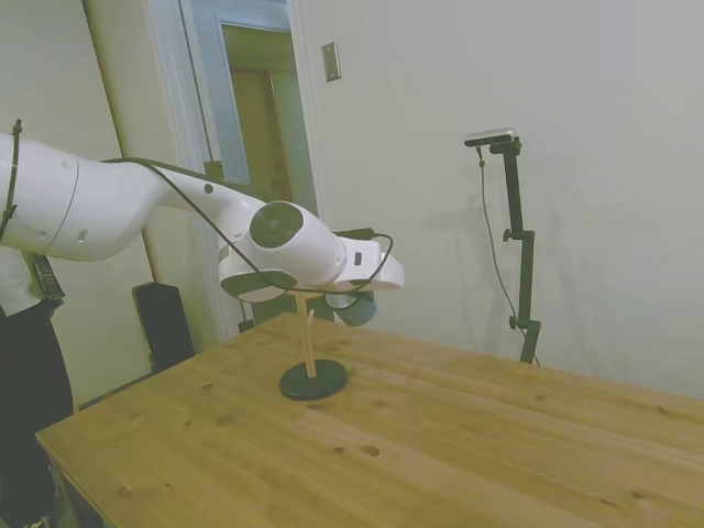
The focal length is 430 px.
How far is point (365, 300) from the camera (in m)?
0.814
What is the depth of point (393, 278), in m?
0.671
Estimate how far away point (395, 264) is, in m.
0.684
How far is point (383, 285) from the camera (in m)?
0.698
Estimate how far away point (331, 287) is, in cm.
65.1
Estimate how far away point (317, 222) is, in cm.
57.4
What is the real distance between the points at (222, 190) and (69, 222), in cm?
22.2
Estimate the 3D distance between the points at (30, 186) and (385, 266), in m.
0.446
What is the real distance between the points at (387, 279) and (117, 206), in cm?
37.7
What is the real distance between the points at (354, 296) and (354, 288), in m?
0.069
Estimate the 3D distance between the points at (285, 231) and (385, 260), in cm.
19.2
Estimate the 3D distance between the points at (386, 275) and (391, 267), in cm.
1.7
